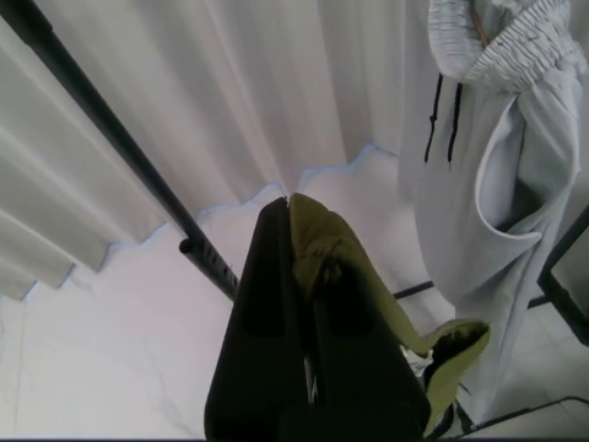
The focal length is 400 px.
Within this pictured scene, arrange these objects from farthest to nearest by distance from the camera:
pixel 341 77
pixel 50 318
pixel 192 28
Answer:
pixel 50 318, pixel 341 77, pixel 192 28

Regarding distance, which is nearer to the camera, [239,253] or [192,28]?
[192,28]

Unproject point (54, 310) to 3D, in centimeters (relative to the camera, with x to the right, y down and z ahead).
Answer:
(-92.6, 34.5, 144.4)

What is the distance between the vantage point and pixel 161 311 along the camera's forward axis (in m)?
1.362

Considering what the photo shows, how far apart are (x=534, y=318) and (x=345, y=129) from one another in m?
0.776

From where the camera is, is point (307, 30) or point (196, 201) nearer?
point (307, 30)

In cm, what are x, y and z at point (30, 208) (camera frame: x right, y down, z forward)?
(-84.4, -4.1, 118.7)

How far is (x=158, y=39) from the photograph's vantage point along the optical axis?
937mm

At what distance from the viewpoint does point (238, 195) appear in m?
1.474

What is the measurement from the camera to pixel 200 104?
112.0 centimetres

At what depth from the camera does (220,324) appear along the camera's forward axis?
129.6 cm

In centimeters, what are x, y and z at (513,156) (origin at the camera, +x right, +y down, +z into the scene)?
(17.5, -5.2, 33.5)

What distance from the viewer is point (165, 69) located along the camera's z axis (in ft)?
3.279

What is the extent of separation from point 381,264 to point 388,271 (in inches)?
1.38

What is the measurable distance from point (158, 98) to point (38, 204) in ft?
1.799

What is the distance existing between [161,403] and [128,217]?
0.647 meters

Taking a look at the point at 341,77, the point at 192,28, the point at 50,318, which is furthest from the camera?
the point at 50,318

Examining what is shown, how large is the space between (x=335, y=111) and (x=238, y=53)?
377mm

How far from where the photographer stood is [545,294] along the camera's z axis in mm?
1144

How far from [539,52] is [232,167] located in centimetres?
114.3

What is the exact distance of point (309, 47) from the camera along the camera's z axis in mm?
1064

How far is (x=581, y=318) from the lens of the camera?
1093 millimetres

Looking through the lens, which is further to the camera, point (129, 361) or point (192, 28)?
point (129, 361)
